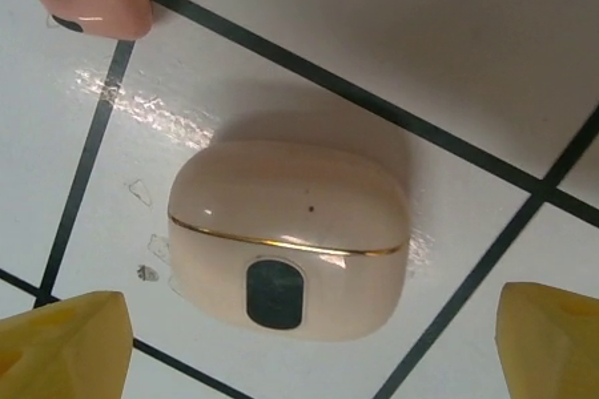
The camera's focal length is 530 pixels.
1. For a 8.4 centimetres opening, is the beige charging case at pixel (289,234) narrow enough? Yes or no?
Yes.
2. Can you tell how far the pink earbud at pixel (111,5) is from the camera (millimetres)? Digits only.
107
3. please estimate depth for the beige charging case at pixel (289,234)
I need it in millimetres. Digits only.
106
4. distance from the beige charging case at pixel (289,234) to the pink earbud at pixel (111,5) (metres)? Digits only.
0.059
